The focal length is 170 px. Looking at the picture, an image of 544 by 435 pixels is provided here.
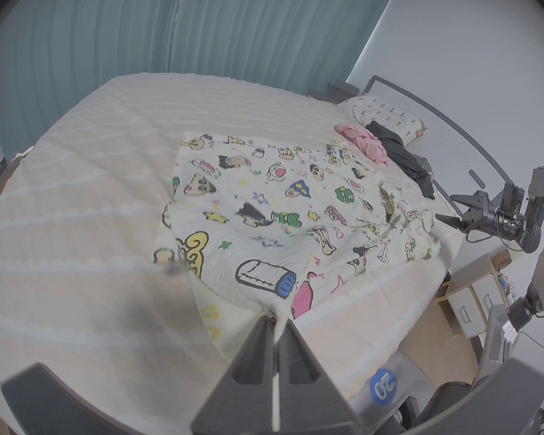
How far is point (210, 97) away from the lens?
0.55 m

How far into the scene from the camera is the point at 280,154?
368 mm

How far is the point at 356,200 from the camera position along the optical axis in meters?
0.35

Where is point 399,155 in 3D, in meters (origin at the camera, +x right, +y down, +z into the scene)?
(0.658, -0.336, 0.741)

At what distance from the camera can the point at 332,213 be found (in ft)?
0.95

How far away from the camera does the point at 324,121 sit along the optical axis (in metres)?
0.76

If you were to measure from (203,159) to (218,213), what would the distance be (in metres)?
0.14

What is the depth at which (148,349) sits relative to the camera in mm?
101

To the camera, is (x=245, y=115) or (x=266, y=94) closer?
(x=245, y=115)

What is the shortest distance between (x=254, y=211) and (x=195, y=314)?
0.481 ft

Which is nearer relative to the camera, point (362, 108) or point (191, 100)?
point (191, 100)

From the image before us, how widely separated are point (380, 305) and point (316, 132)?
0.59 m

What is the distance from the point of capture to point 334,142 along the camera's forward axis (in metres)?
0.48

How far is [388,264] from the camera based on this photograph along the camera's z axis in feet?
0.83

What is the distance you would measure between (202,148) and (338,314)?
0.35m

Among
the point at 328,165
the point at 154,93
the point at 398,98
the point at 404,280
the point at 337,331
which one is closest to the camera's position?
the point at 337,331

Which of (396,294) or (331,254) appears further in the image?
(396,294)

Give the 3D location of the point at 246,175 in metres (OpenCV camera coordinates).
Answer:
(-0.043, -0.072, 0.287)

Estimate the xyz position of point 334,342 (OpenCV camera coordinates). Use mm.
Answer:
(70, 138, 153)

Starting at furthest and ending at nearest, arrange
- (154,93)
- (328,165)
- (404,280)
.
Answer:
(154,93), (328,165), (404,280)

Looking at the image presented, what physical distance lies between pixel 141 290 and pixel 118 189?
155 mm

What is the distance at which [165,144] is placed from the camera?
282mm

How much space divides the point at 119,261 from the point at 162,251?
1.97 inches
